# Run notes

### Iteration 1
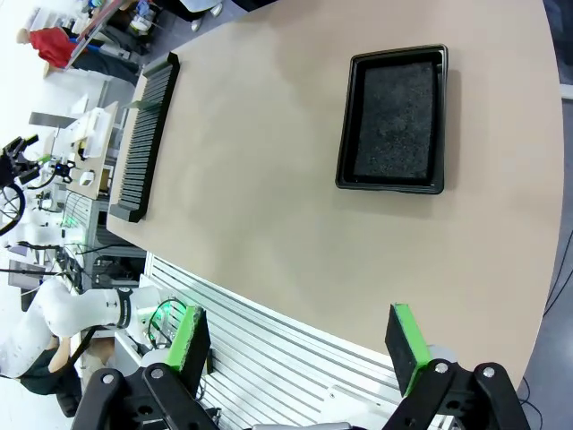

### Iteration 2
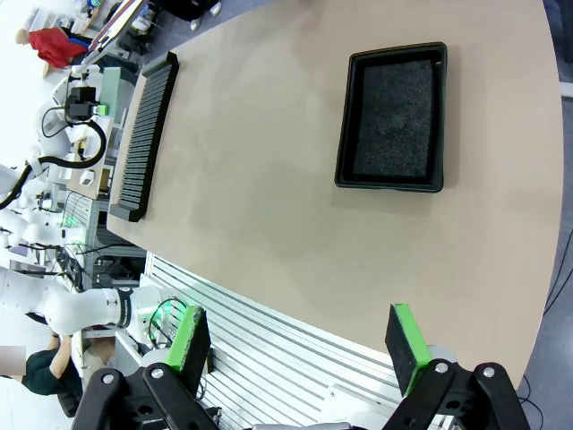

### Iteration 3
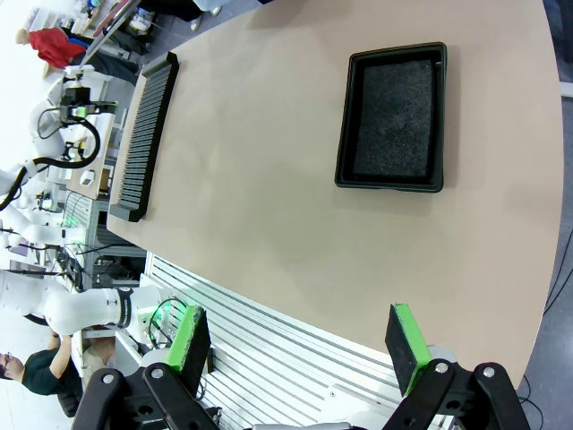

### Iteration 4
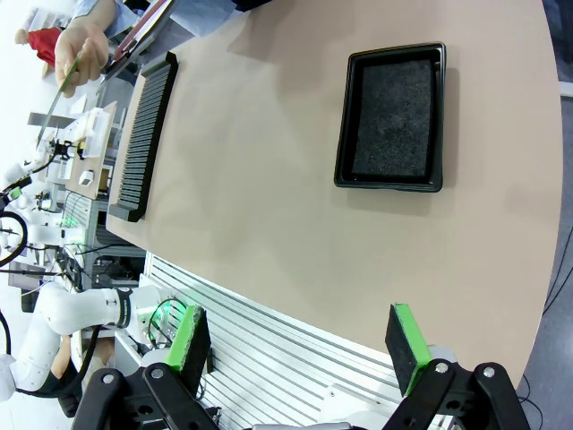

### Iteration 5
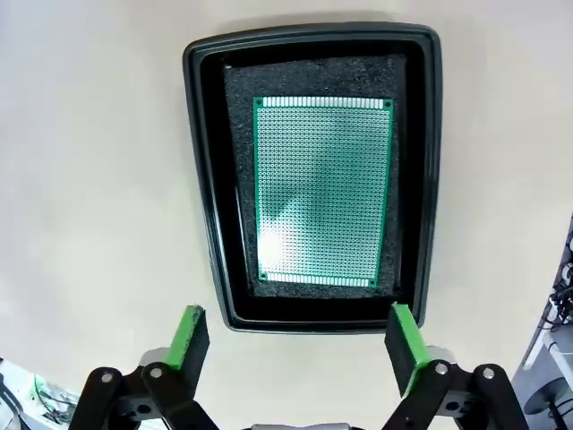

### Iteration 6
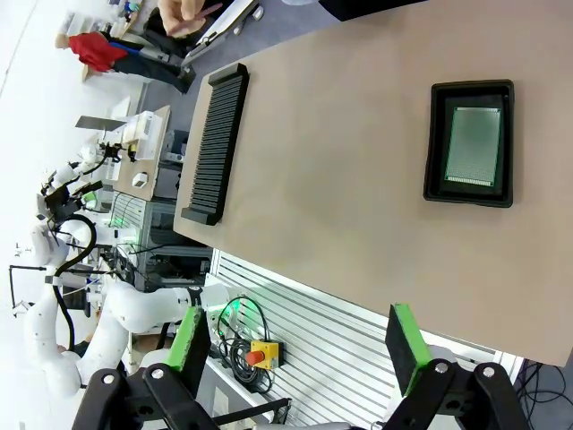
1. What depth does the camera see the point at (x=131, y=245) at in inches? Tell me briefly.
Close to 74.6 in.
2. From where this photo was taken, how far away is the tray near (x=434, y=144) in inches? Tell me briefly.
About 17.8 in.
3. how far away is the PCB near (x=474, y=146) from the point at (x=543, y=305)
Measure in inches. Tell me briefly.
About 9.9 in apart.
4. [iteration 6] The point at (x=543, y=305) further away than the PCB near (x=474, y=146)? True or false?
False
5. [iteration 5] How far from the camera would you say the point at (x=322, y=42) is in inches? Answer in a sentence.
I'd say 5.8 in.
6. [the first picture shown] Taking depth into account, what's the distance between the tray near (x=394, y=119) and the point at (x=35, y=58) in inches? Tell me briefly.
roughly 201.8 in
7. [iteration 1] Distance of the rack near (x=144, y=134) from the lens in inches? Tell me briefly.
Estimated at 32.7 in.
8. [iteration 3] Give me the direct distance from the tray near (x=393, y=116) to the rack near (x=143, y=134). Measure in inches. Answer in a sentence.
My estimate is 28.3 in.
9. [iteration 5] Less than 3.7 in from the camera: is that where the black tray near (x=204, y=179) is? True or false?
False
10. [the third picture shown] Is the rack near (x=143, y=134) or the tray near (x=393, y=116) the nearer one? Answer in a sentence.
The tray is closer.
